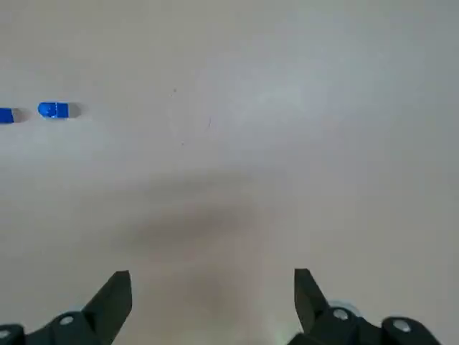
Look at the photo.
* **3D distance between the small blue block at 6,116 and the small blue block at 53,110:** 11.7 cm
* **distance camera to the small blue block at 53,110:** 55.9 cm
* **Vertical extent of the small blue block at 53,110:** 4.5 cm
